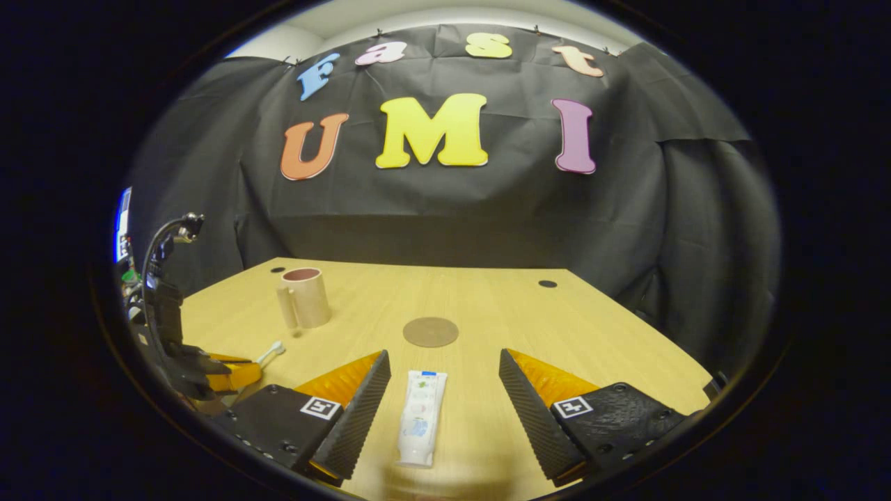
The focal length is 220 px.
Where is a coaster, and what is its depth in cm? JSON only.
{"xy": [430, 332], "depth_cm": 33.6}
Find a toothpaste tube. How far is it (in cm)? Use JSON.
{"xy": [420, 417], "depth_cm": 15.9}
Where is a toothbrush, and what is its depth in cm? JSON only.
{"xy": [275, 348], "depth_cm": 22.8}
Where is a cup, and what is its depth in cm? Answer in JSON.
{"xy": [305, 297], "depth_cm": 30.0}
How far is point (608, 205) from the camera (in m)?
0.558
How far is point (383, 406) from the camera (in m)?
0.178
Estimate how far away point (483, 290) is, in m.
0.508
